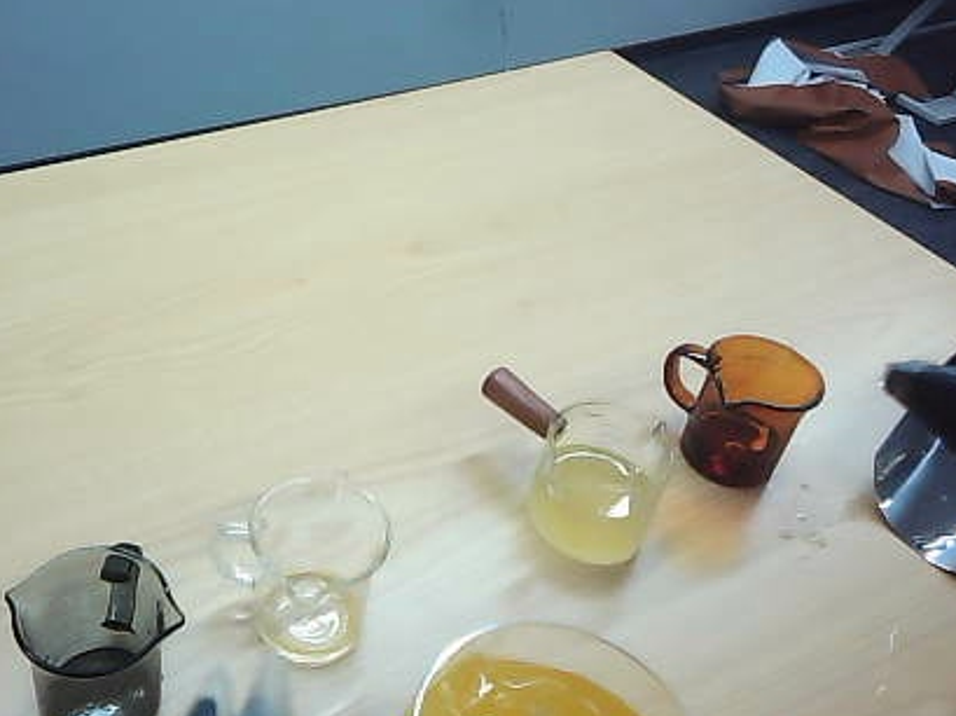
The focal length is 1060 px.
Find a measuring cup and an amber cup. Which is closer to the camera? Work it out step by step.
Measuring cup: pixel (94, 614), depth: about 44.6 cm
Amber cup: pixel (756, 396), depth: about 56.7 cm
Compare the depths: 44.6 < 56.7
Answer: measuring cup
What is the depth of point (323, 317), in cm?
65.5
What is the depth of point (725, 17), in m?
2.867
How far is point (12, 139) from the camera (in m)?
2.028
